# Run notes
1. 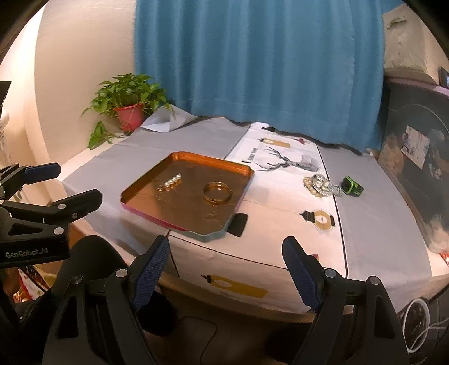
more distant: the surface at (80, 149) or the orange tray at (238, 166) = surface at (80, 149)
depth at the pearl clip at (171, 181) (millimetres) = 404
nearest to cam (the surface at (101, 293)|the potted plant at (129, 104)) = surface at (101, 293)
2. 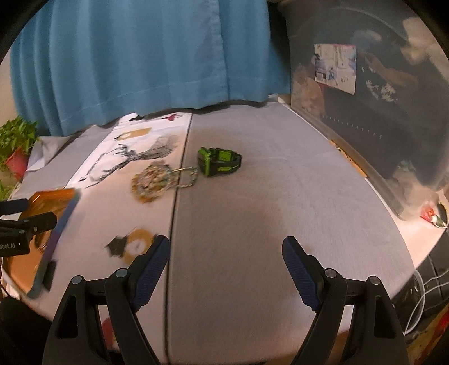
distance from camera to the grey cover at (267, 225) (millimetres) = 210
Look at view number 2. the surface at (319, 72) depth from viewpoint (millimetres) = 320
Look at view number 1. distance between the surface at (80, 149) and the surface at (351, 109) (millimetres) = 1253
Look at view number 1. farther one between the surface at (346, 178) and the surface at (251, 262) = surface at (346, 178)
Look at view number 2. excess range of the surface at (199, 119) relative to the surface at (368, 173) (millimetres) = 232
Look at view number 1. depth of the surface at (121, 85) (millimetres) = 567
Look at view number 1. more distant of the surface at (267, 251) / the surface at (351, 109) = surface at (351, 109)
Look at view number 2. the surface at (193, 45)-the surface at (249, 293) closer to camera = surface at (249, 293)
